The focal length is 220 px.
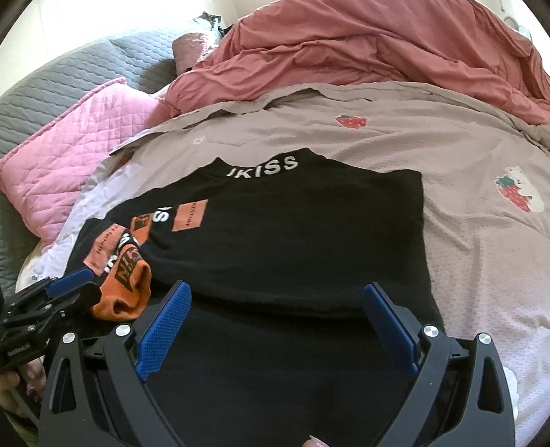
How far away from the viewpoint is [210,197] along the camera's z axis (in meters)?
0.271

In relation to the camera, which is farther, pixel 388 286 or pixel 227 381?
pixel 388 286

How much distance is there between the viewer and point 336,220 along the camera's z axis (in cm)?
20.0

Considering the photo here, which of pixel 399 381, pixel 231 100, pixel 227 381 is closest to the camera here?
pixel 399 381

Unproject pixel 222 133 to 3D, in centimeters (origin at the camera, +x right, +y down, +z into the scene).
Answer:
(-11.1, -18.9, 43.1)

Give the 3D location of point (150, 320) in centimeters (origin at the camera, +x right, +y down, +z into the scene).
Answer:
(-5.4, 4.2, 7.8)

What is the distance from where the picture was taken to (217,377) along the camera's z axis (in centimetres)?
12.3

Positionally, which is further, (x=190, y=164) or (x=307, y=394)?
(x=190, y=164)

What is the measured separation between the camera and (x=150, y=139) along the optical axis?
1.612ft

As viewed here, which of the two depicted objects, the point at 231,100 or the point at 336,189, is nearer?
the point at 336,189

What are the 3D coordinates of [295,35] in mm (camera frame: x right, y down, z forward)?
(50, -479, 413)

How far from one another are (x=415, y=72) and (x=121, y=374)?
646 mm

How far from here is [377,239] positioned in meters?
0.175

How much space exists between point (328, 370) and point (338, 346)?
0.018 metres

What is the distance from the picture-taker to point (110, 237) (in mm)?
217

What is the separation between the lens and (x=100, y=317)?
157mm

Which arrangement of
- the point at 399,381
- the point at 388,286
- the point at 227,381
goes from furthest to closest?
the point at 388,286 > the point at 227,381 > the point at 399,381

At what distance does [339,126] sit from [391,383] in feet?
1.153

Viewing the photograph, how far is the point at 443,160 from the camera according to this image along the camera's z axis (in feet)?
0.755

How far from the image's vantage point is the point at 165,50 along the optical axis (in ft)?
2.830

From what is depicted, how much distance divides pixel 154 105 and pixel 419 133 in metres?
0.819

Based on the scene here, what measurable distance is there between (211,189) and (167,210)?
65 mm

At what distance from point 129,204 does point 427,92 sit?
0.630 meters
